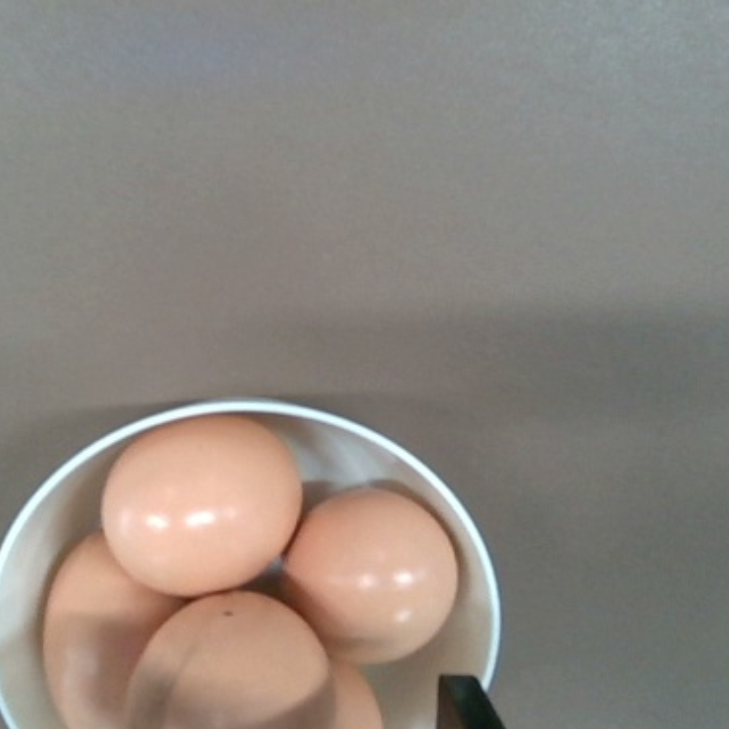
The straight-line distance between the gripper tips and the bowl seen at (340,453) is 62 mm.
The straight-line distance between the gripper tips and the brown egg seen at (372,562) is 43 mm.
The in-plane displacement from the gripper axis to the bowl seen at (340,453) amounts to 29 mm to the right and 46 mm up.
